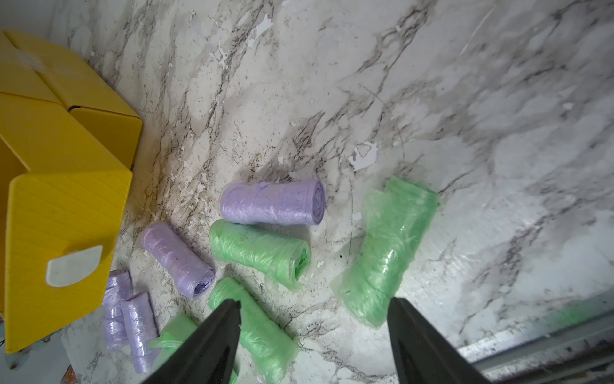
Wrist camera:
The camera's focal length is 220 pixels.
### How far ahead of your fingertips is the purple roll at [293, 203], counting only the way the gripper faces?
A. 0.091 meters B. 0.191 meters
A

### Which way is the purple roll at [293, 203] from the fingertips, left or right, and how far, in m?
left: 0.014 meters

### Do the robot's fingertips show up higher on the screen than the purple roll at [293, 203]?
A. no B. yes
A

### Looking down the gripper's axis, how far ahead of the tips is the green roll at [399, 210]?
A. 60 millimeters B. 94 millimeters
A

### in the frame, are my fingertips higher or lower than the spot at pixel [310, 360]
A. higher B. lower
A

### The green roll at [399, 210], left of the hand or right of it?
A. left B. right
B

